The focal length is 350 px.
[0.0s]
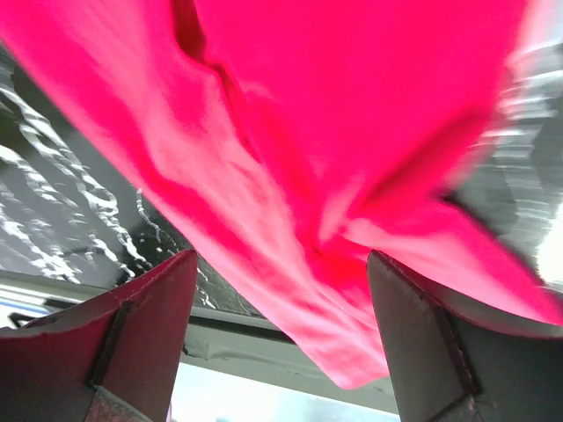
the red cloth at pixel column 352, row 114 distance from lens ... 0.148 metres
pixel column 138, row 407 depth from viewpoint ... 0.092 metres
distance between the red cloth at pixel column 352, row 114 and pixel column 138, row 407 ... 0.130 metres
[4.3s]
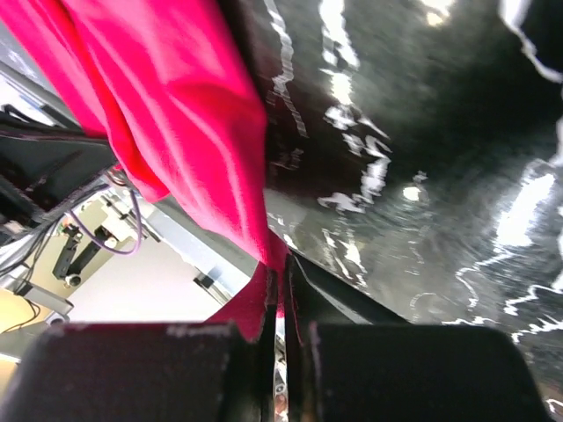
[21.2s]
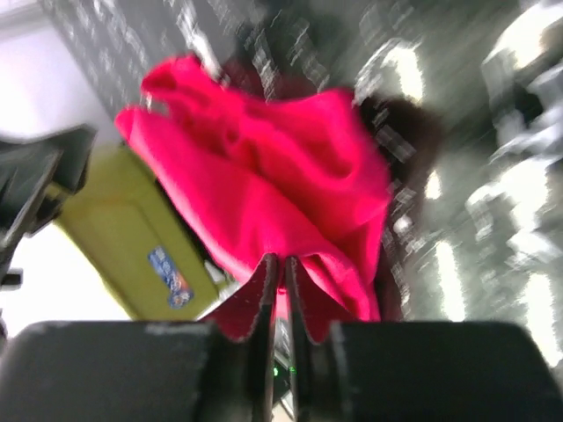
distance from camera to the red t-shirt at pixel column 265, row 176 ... 0.190 metres
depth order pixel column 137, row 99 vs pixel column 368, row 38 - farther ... pixel column 137, row 99
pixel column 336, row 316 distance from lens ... 0.083 metres
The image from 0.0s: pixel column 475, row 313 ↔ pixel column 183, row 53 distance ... 0.143 metres
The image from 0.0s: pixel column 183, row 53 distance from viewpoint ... 0.145 metres
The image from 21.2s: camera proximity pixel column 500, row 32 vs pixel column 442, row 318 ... pixel column 500, row 32
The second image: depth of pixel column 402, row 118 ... 0.081 metres
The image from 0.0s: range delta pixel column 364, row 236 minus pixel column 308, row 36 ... 0.048 metres
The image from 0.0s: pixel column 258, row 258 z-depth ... 0.232 metres
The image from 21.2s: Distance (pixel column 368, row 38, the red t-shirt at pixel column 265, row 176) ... 0.088 metres
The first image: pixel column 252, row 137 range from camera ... 0.165 metres
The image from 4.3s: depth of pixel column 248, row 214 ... 0.122 metres
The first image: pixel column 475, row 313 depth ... 0.082 metres
